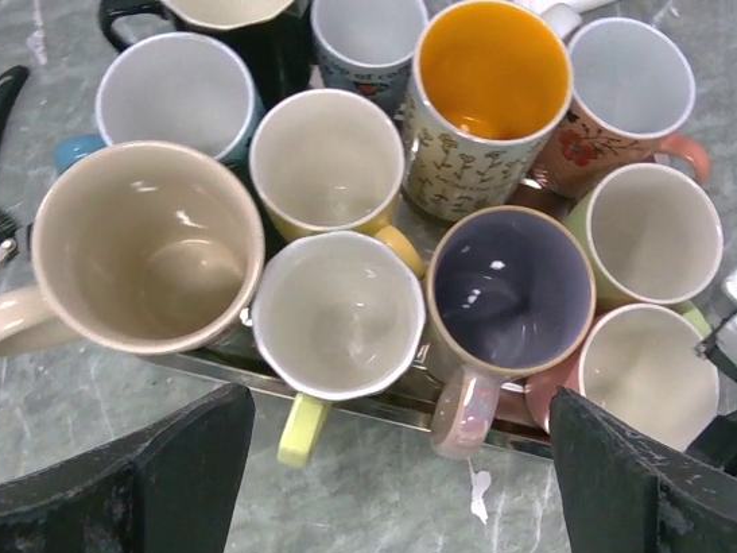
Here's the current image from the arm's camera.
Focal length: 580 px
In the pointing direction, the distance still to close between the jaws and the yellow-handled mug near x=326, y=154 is 21 cm.
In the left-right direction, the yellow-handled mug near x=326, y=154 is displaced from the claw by 5 cm left.
